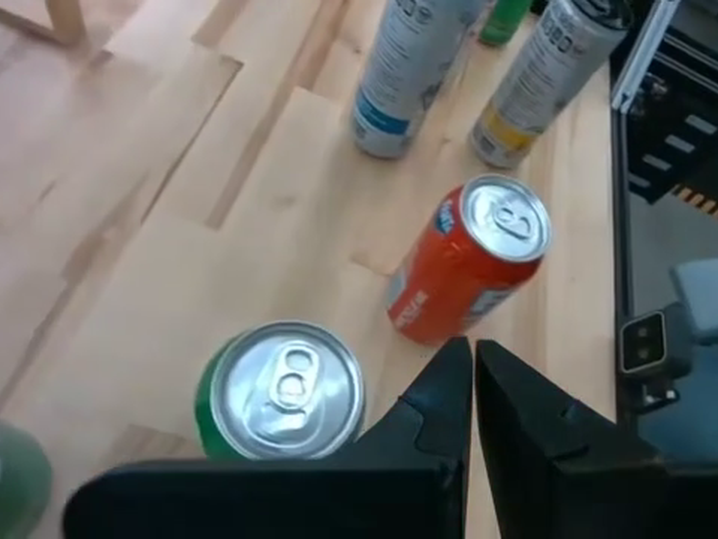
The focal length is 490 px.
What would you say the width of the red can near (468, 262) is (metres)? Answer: 0.059 metres wide.
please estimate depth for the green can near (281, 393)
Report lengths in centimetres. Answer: Somewhere near 17.5 centimetres.
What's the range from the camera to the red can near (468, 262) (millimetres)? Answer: Around 248 millimetres.
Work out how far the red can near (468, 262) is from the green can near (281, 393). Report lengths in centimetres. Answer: About 11.4 centimetres, straight-line.
